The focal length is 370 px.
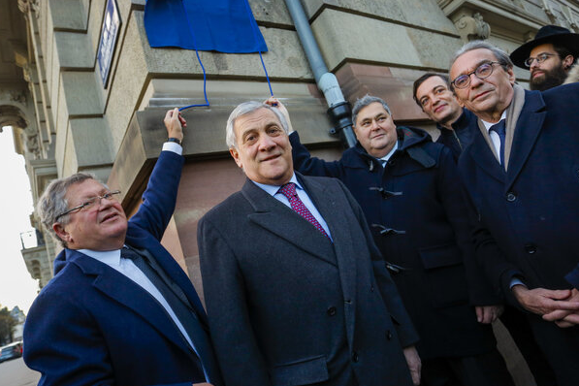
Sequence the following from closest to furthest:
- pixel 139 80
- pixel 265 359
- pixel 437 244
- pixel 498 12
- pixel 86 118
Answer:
pixel 265 359 → pixel 437 244 → pixel 139 80 → pixel 86 118 → pixel 498 12

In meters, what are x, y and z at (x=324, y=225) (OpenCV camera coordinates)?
(0.17, 0.16, 1.87)

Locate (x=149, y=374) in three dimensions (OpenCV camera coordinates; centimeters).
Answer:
(-57, 74, 153)

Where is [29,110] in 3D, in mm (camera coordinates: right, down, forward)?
(-7665, -2447, 10768)

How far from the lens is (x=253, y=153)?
192 cm

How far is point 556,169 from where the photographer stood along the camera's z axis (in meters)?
1.70

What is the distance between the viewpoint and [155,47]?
10.2 feet

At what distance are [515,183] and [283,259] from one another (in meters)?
1.15

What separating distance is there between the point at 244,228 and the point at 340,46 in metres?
2.85

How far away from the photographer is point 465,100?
2.07 m

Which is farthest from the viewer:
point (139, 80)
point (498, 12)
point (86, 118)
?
point (498, 12)

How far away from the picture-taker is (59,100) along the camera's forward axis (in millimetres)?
4908

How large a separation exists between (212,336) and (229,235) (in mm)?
430

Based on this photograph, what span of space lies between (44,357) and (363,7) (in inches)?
177

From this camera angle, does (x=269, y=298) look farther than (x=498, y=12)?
No

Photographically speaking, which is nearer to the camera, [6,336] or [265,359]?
[265,359]

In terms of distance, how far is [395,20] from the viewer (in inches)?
187

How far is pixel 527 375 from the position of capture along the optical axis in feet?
11.5

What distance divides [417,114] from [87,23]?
13.8 ft

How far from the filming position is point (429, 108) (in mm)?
3136

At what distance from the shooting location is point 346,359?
1585 millimetres

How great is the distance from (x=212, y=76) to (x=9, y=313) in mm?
95043

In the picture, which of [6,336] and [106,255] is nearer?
[106,255]
